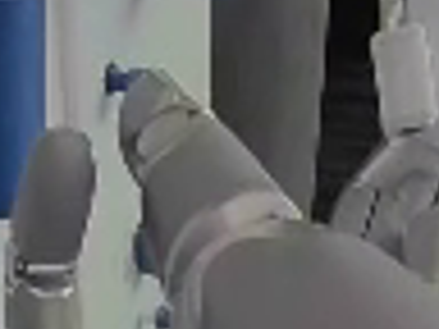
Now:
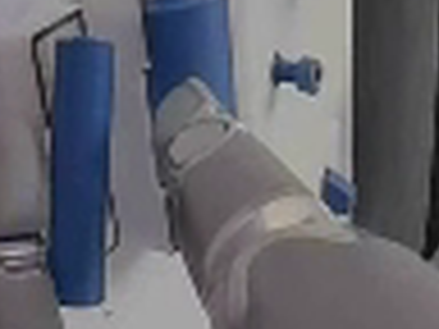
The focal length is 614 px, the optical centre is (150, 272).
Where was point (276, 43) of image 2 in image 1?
[112, 53]
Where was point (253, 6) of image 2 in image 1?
[85, 14]
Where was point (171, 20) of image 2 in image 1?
out of view
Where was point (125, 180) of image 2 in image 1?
out of view
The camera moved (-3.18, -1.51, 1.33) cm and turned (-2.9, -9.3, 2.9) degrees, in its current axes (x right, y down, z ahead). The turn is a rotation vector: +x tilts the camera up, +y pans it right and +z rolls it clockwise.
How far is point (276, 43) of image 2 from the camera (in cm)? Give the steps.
Match in image 1: (112, 53)
Lens distortion: too large to triangulate
Estimated depth: about 25.5 cm
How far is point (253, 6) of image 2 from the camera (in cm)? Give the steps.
Match in image 1: (85, 14)
Lens distortion: too large to triangulate
Estimated depth: about 23.2 cm
